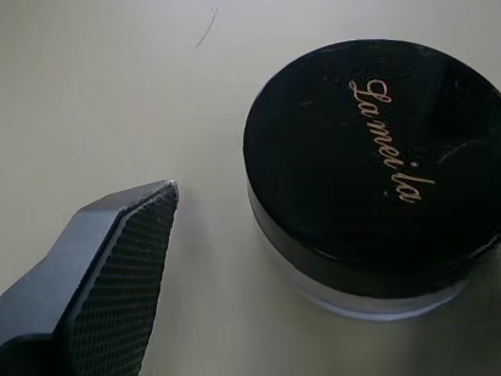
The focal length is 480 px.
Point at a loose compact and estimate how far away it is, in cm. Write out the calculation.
Position in the image: (386, 167)
Opposite edges: (264, 84), (483, 256)
Size in the image = sqrt((483 - 264)^2 + (256 - 84)^2) = 278 px
True size ≈ 4.8 cm
Depth = focal length * true size / size in the image = 480 * 4.8 / 278 = 8.3 cm
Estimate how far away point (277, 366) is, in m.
0.090
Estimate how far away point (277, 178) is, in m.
0.078
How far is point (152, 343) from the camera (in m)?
0.092
